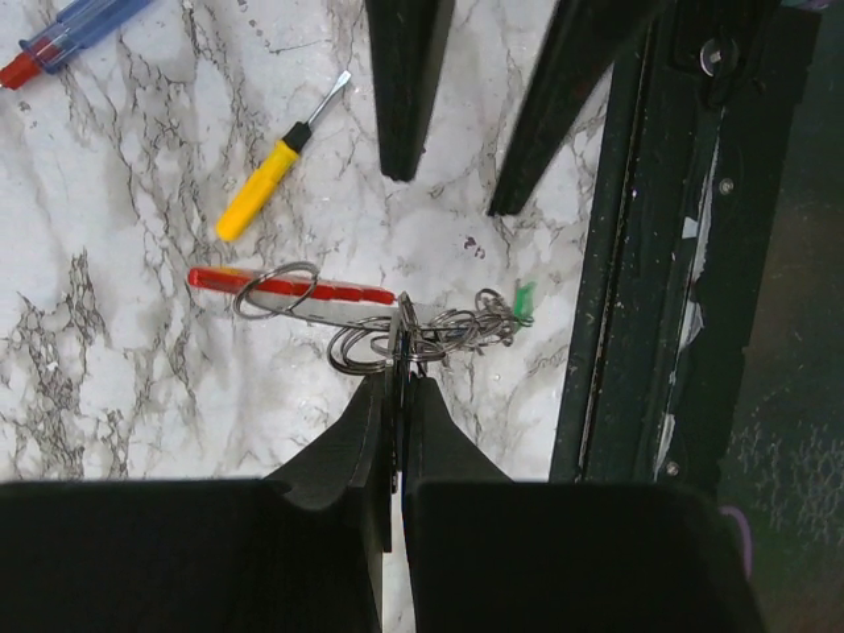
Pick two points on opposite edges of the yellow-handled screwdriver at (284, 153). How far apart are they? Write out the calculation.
Physical size ≈ 14.9 cm
Edges: (222, 237), (346, 72)
Apparent size = √((346 - 222)² + (237 - 72)²) = 206 px
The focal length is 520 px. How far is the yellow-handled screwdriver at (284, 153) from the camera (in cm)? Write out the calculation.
Distance = focal length · physical size / apparent size = 520 · 14.9 / 206 = 37.6 cm
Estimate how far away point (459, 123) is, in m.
0.387
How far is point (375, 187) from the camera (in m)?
0.389
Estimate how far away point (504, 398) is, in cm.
42.7
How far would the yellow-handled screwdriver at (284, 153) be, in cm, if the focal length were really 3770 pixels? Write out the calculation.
Distance = focal length · physical size / apparent size = 3770 · 14.9 / 206 = 272.7 cm
